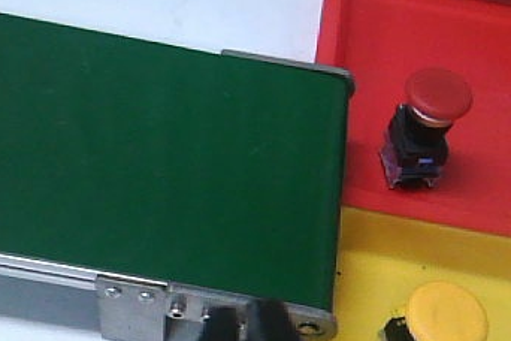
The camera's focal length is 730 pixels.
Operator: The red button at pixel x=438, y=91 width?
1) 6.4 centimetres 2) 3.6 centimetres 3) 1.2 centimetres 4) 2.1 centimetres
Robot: 2) 3.6 centimetres
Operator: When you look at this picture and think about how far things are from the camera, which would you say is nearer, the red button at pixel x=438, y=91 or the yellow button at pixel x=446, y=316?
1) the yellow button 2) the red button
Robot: 1) the yellow button
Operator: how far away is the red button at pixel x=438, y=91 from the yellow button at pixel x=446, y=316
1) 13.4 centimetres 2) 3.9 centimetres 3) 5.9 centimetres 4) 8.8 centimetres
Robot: 1) 13.4 centimetres
